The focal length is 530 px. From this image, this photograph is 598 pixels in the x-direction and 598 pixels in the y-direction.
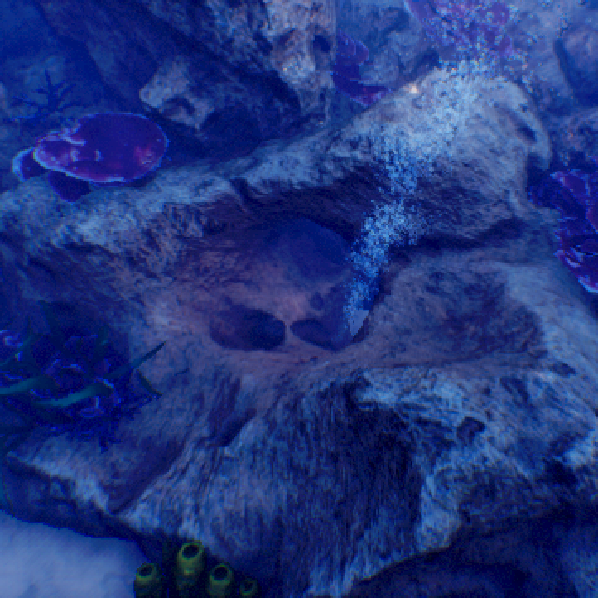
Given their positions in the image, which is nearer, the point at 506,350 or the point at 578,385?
the point at 578,385

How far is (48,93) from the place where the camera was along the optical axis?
593 centimetres

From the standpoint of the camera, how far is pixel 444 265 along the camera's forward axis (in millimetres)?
4769

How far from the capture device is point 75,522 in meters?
4.83

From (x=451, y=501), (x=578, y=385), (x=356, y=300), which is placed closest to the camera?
(x=451, y=501)

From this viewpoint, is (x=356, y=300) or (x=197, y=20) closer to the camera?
(x=197, y=20)

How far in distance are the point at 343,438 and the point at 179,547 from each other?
1372 millimetres

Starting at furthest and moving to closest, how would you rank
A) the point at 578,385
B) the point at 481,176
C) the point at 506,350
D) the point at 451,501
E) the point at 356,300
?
the point at 356,300 > the point at 481,176 > the point at 506,350 > the point at 578,385 > the point at 451,501

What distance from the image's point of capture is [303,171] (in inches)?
184

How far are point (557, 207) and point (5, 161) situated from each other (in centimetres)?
566

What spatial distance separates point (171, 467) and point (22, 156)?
338 centimetres

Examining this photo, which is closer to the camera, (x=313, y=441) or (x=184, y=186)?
(x=313, y=441)

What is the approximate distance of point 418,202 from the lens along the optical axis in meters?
4.59

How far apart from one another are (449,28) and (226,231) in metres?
3.30

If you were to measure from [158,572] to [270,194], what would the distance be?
9.54 ft

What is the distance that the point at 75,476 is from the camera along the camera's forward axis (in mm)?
4782

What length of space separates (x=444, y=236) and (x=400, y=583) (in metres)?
2.69

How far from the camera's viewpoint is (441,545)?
3314 mm

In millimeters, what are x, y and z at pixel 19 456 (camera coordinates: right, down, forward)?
(-2191, 1193, 4941)

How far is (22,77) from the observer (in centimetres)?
618

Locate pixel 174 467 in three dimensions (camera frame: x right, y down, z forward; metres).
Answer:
(-0.90, 1.24, 4.54)

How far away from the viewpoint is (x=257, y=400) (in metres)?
4.53

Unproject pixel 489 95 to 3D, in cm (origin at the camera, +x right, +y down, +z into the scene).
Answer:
(184, -197, 468)
